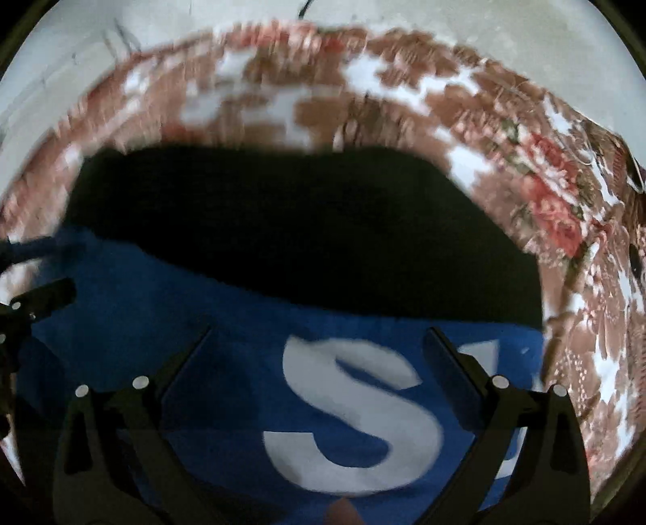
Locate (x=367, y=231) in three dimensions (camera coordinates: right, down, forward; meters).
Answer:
(0.031, -0.021, 0.172)

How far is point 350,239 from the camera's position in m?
0.17

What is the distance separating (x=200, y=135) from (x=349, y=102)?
8.40 inches

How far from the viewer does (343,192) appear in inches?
6.90

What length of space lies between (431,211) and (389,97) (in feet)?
0.85

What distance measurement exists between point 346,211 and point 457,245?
0.308 ft

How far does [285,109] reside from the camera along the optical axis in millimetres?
288

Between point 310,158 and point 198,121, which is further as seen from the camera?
point 198,121

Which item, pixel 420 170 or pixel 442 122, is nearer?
pixel 420 170

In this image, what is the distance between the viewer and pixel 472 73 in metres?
0.33

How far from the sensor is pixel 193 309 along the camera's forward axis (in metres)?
0.14

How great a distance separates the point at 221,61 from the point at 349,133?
377 mm

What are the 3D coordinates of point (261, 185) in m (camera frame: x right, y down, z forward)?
(-0.046, -0.057, 0.173)

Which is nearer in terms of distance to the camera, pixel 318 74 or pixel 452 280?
pixel 452 280

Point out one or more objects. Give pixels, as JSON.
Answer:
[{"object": "clothes", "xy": [565, 225]}]

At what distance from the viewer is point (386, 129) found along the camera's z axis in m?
0.28

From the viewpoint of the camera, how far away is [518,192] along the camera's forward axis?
250 millimetres

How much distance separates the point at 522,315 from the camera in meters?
0.16
